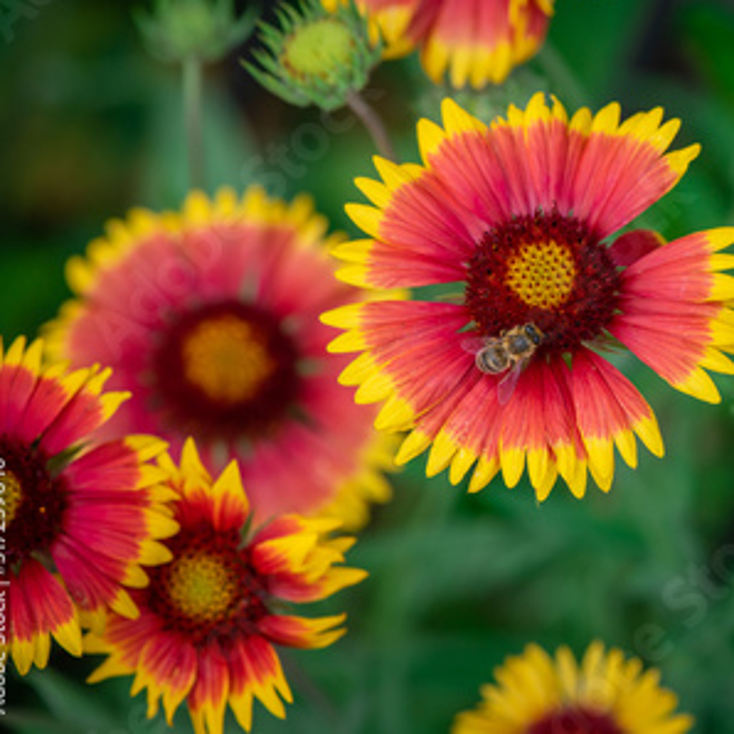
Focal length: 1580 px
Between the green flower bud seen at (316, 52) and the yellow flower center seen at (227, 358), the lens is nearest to the green flower bud.
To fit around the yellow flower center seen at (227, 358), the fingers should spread 1.6 centimetres.
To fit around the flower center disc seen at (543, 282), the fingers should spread 2.2 centimetres.
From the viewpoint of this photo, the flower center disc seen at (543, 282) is 23.1 centimetres away.
